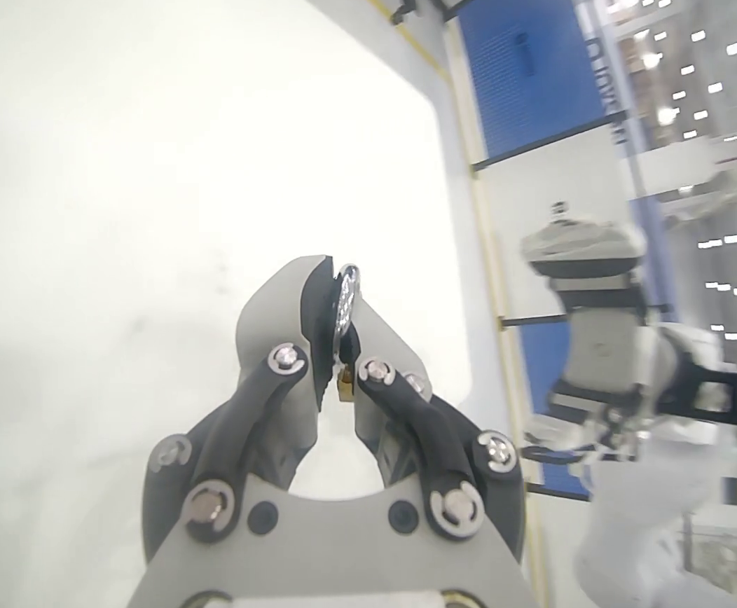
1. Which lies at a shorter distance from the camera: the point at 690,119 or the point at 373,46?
point at 373,46
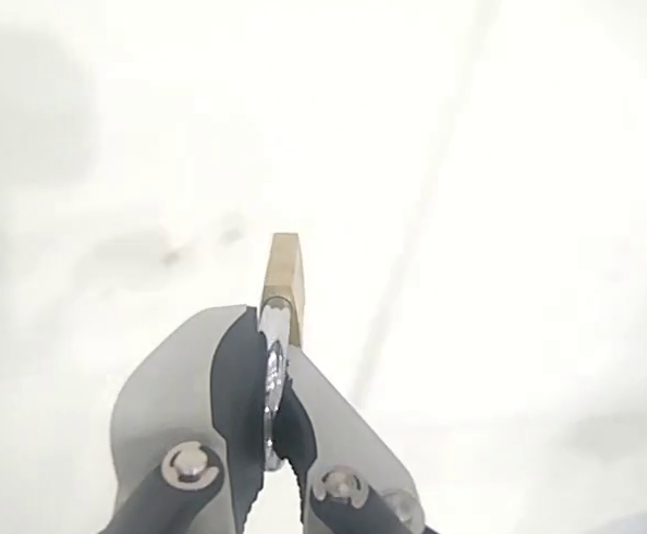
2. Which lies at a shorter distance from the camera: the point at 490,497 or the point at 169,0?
point at 169,0
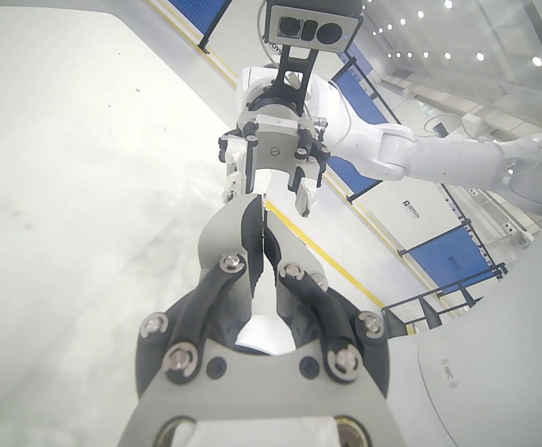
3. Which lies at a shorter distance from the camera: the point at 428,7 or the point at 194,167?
point at 194,167
